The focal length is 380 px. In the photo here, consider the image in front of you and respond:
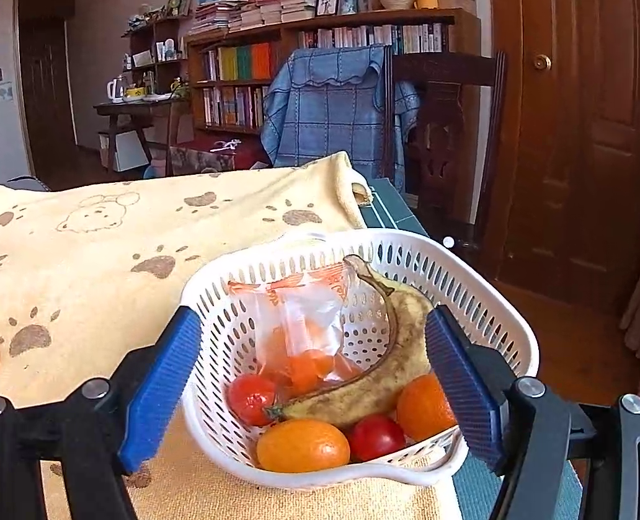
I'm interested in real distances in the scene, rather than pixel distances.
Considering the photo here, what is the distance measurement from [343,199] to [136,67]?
292.8 cm

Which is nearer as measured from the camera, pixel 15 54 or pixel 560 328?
pixel 560 328

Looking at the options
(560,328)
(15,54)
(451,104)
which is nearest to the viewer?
(451,104)

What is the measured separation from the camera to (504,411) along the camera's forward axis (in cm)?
7.1

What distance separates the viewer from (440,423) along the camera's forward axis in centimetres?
16.5

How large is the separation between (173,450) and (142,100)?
239.3 centimetres

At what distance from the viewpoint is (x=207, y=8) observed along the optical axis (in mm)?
1684

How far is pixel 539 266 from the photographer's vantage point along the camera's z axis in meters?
1.409

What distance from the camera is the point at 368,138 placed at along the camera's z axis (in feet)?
4.126

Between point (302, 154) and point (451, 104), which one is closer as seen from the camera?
point (451, 104)

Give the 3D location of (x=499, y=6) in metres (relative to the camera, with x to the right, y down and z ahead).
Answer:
(0.692, -0.925, 1.083)

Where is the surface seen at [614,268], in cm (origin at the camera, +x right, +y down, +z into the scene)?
(116.8, 7.5, 118.5)

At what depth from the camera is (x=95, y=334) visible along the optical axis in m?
0.266

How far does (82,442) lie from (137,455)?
13 mm

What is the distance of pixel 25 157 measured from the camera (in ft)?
9.262

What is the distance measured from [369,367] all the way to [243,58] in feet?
6.549

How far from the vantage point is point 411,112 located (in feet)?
3.784
